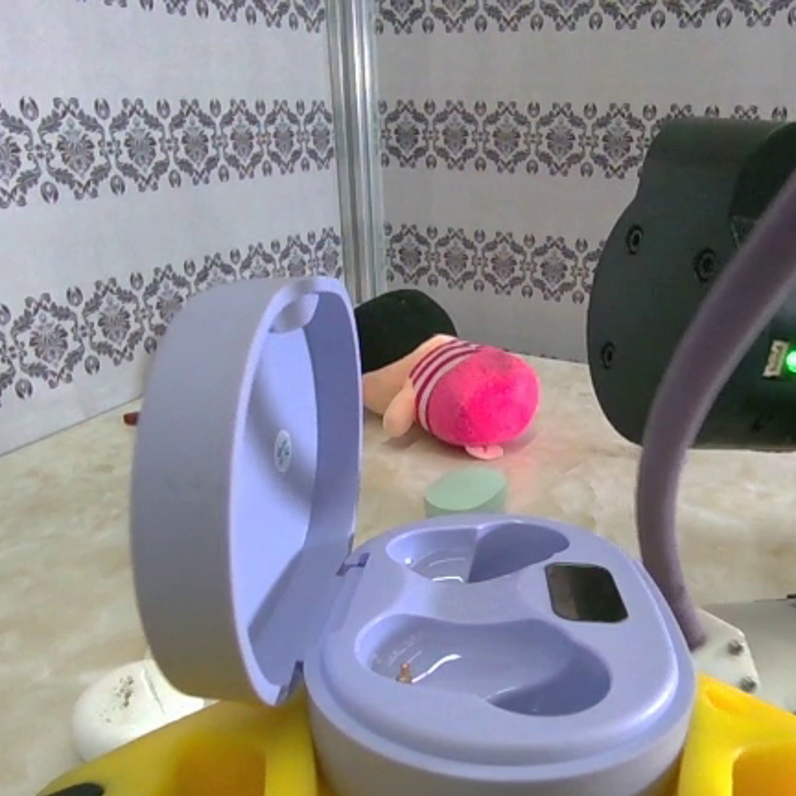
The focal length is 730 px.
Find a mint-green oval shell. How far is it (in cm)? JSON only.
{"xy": [467, 492], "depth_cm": 43.6}
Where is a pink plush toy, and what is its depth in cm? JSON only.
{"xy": [457, 391], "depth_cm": 51.3}
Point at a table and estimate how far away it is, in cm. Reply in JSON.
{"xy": [23, 555], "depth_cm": 41.2}
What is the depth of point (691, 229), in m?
0.143
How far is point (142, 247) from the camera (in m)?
0.608
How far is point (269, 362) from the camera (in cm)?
8.8
